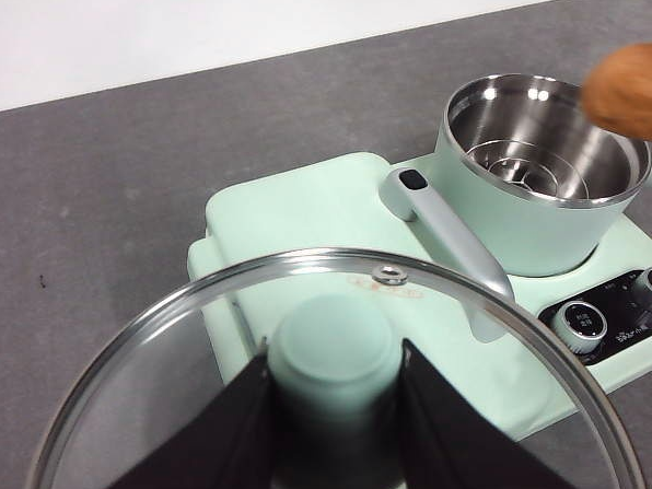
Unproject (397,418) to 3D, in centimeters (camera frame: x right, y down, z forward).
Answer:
(1.5, 3.6, 10.3)

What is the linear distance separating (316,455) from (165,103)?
59.5cm

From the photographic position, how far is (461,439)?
0.08m

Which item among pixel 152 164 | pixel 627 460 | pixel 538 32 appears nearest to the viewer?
pixel 627 460

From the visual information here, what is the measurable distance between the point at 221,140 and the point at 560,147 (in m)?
0.36

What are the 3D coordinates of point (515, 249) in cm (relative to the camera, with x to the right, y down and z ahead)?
(14.5, 0.4, 37.8)

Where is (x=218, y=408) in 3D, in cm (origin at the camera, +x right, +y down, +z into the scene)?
(-1.9, 2.9, 9.0)

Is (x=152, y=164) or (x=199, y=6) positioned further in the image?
(x=199, y=6)

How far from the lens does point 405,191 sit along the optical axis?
0.36m

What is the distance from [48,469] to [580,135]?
0.45 m

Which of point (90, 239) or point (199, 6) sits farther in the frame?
point (199, 6)

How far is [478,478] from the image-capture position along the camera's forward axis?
0.07 meters

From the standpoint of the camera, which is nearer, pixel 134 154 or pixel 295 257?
pixel 295 257

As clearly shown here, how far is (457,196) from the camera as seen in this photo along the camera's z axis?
37.9 cm

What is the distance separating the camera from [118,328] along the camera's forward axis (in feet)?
1.37

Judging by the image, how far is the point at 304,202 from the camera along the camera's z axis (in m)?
0.40

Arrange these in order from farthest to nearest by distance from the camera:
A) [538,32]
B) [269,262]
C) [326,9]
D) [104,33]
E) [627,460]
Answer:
1. [538,32]
2. [326,9]
3. [104,33]
4. [269,262]
5. [627,460]

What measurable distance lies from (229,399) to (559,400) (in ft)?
0.39

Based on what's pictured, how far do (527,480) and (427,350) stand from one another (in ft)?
0.65

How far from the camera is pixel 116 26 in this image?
1.934 feet

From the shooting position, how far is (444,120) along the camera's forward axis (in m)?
0.39

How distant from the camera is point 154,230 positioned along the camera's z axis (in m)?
0.49

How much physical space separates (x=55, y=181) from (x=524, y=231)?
46.2 cm
